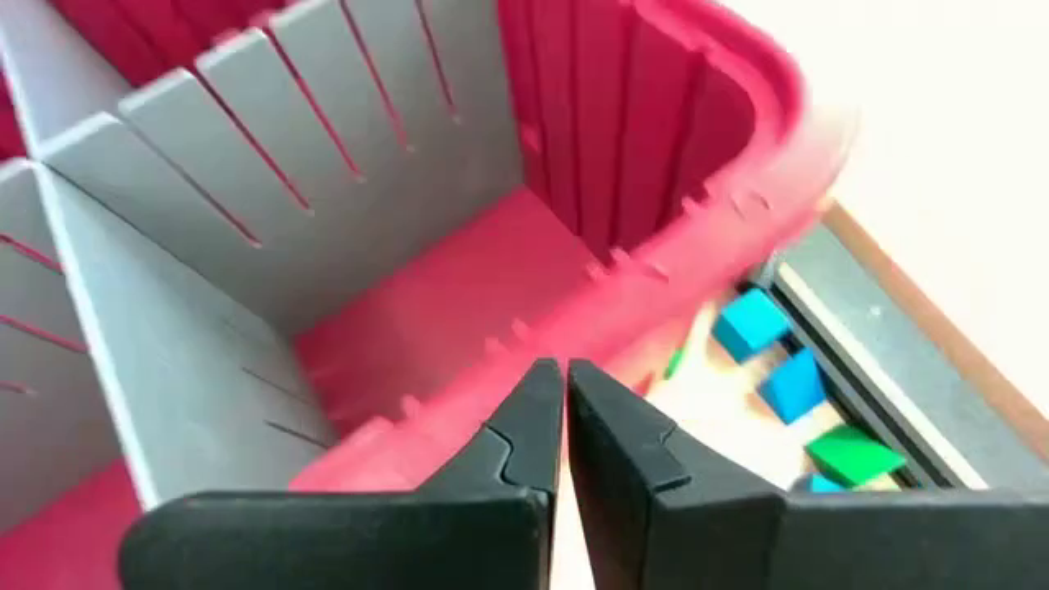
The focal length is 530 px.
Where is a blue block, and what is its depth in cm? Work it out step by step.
Location: (751, 325)
Edges: (723, 345), (774, 304)
Size in the image = sqrt((774 - 723)**2 + (345 - 304)**2) = 65 px
Physical size ~ 4.0 cm
Depth = focal length * physical size / size in the image = 530 * 4.0 / 65 = 32.6 cm
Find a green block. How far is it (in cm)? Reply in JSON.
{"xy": [854, 459], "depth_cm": 29.3}
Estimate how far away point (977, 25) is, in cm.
37.9
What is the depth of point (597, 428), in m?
0.077
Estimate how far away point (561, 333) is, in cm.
14.0
